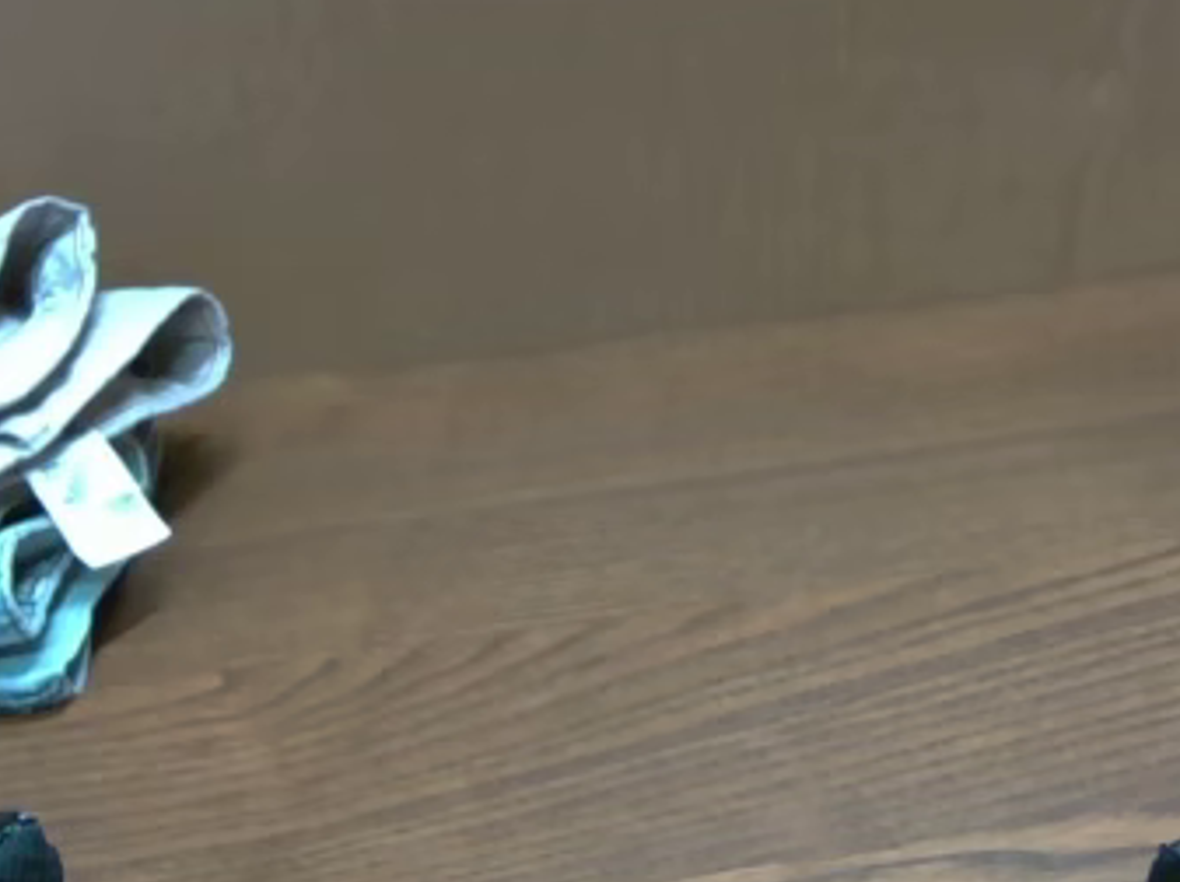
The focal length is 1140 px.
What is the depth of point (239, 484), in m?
0.51
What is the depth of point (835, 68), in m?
0.56
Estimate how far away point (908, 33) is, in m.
0.56
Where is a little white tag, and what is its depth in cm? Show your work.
Pixel: (96, 505)
Edges: (61, 452), (130, 554)
Size in pixels = sqrt((130 - 61)**2 + (554 - 452)**2) = 123 px
Actual size ~ 4.4 cm
Depth = focal length * actual size / size in pixels = 1140 * 4.4 / 123 = 40.8 cm
